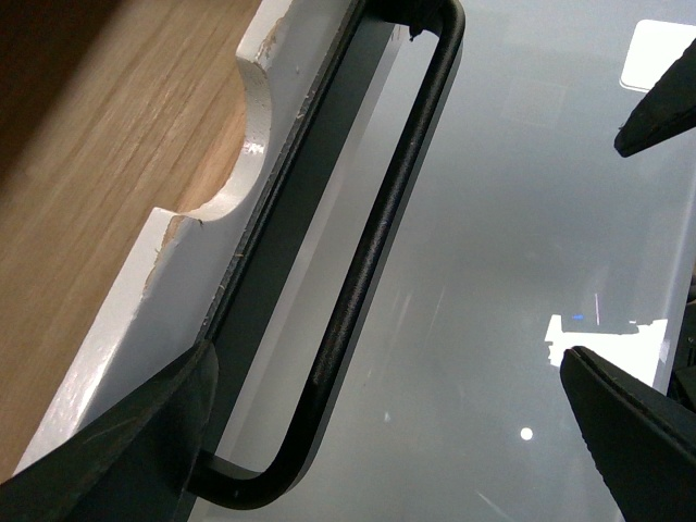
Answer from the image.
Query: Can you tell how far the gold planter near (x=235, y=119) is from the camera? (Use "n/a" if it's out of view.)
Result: n/a
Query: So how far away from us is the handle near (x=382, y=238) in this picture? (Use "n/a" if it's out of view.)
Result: About 4.6 inches.
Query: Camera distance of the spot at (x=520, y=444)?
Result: It's about 9.7 inches away.
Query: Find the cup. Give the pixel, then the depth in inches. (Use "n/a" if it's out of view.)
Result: n/a
